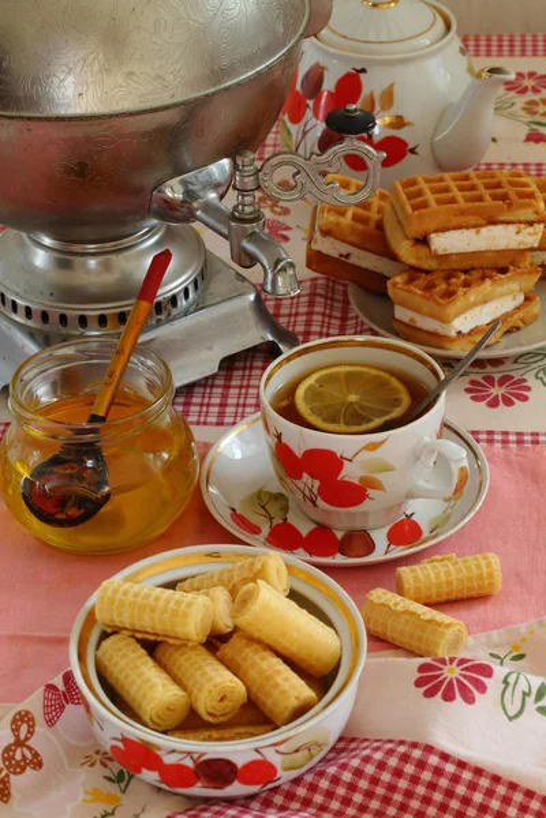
In this photo, does the teacup at 361,458 lie less than 0.4 metres from the point the shot was taken from?
[1] Yes
[2] No
Answer:
[2] No
When you look at this photo, can you tell me which of the two, the ceramic bowl at 225,755 or the wooden honey spoon at 86,462, is positioned farther away from the camera that took it?
[1] the wooden honey spoon
[2] the ceramic bowl
Answer:
[1] the wooden honey spoon
Camera distance of the saucer at 288,525?
[1] 1.59 metres
[2] 1.00 metres
Answer:
[2] 1.00 metres
